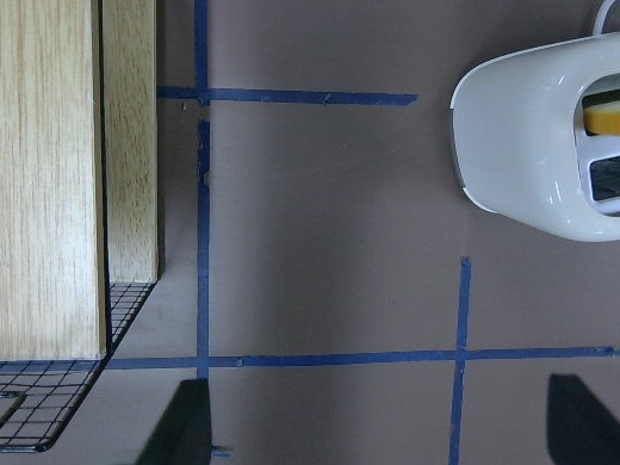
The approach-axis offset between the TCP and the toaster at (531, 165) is twenty centimetres.
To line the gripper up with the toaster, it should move twelve centimetres to the right and five centimetres up.
